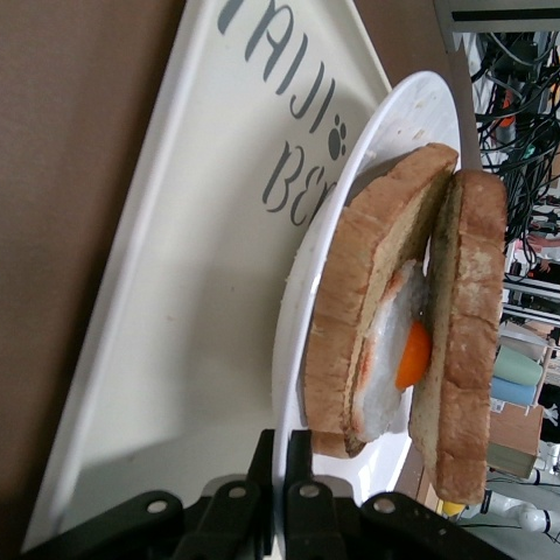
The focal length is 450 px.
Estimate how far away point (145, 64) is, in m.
0.109
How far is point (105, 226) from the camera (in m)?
0.108
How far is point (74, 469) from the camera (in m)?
0.105
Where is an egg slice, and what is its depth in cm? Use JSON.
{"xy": [396, 352], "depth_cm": 18.8}
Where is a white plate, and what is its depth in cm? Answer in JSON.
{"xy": [417, 116], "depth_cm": 19.6}
